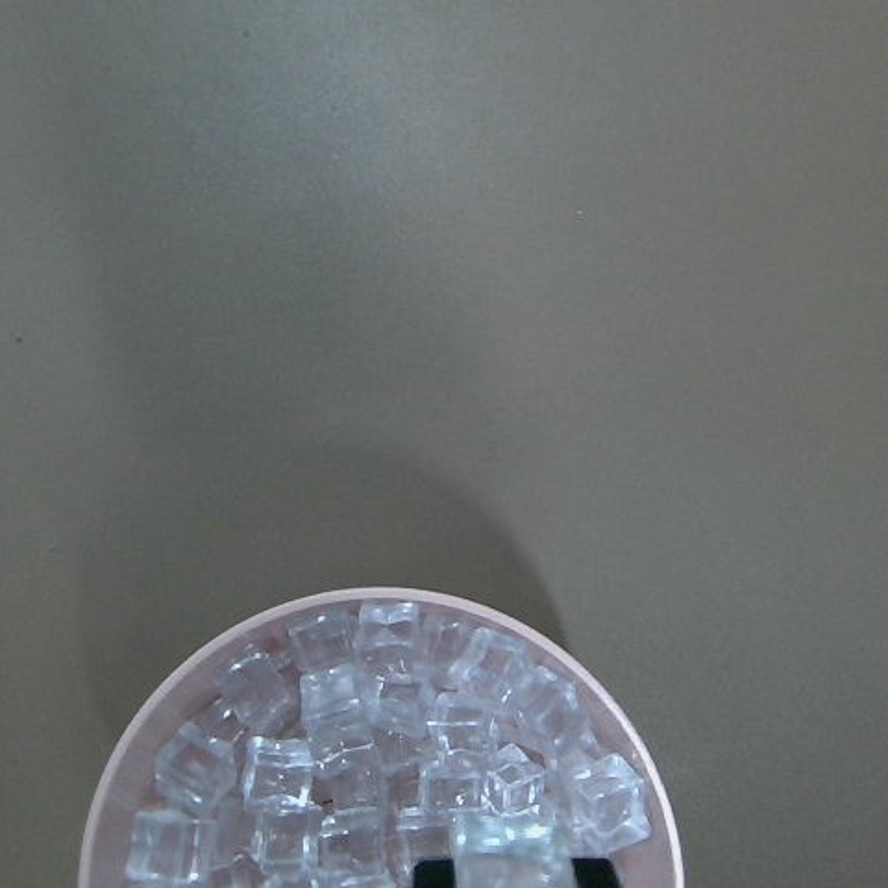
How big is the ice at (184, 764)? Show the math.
Actual size ≈ 2.9 cm
Edges: (161, 750), (227, 791)
Size in the image = √((227 - 161)² + (791 - 750)²) = 78 px
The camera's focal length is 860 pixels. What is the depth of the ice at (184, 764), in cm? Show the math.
Distance = focal length · actual size / size in the image = 860 · 2.9 / 78 = 32.0 cm
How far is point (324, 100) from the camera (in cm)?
39.1
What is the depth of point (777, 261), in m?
0.385
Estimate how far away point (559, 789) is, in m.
0.311
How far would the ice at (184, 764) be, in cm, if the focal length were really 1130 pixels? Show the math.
Distance = focal length · actual size / size in the image = 1130 · 2.9 / 78 = 42.0 cm
